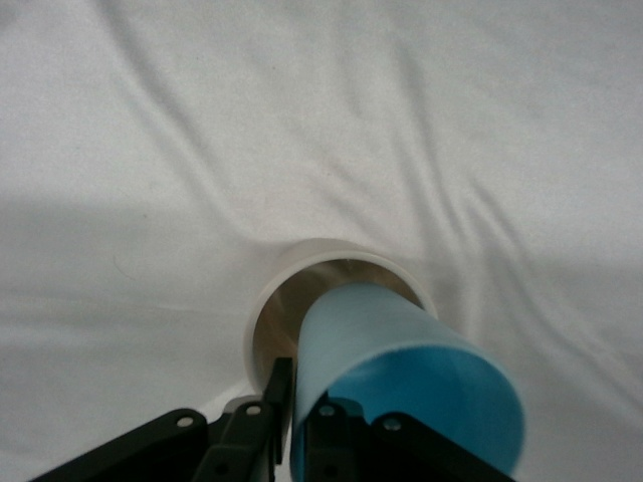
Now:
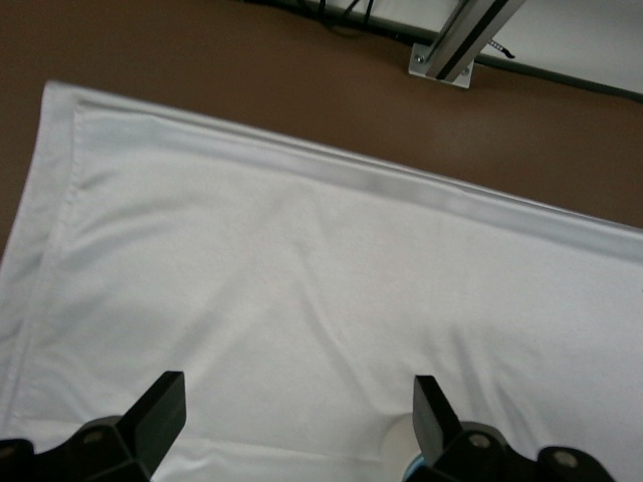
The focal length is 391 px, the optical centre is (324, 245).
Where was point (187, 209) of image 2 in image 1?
out of view
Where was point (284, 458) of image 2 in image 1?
[85, 316]
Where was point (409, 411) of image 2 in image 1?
[303, 233]
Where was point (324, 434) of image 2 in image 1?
[151, 275]
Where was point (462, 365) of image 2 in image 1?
[398, 150]
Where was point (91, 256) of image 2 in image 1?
out of view
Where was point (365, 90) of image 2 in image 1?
out of view
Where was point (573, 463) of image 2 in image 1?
on the gripper
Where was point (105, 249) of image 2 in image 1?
out of view
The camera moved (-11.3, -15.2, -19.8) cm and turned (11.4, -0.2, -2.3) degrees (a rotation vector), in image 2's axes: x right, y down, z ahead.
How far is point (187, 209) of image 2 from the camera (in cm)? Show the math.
In image 1: out of view, so can't triangulate
Depth by eye ≈ 44.8 cm
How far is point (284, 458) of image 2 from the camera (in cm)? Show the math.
In image 1: (85, 316)
Lens distortion: small
With the camera's turn undone = (85, 316) rotated by (-11.4, 0.2, 2.3) degrees = (69, 390)
Shift in x = 69 − 284 = -215 px
Pixels from centre = 69 − 324 = -255 px
Depth = (focal length × move right − pixels from centre × move ahead) ÷ shift = (391 × (-11.3) − (-255) × (-19.8)) ÷ (-215) = (-4418.3 − 5049) ÷ (-215) = -9467.3 ÷ (-215) = 44.0 cm
